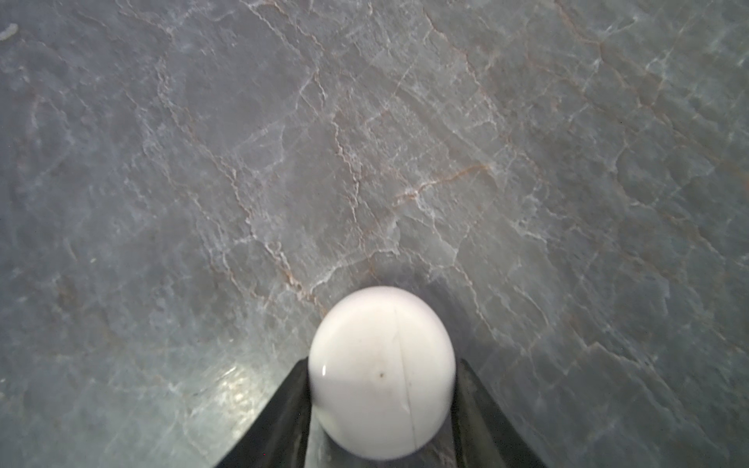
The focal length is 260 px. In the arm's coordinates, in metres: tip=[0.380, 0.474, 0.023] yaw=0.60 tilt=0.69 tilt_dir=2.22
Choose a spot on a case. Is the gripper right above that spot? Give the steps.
Case: at (380, 373)
Where the gripper would land: (375, 375)
Offset right in the picture ≈ 0.001 m
Offset up in the picture ≈ 0.004 m
Picture right, in the arm's axes = (cos(yaw), sin(yaw)) = (cos(0.60), sin(0.60)) = (0.825, 0.565)
Picture up, in the arm's axes = (-sin(yaw), cos(yaw)) = (-0.565, 0.825)
Move = offset right · picture right + offset up · picture up = 0.001 · (0.825, 0.565) + 0.004 · (-0.565, 0.825) = (-0.001, 0.004) m
Goal = tip + move = (0.380, 0.474) + (-0.001, 0.004) = (0.379, 0.478) m
Distance to move = √((-0.001)² + 0.004²) = 0.004 m
Lined up (within 0.02 m)? 0.004 < 0.02, so yes
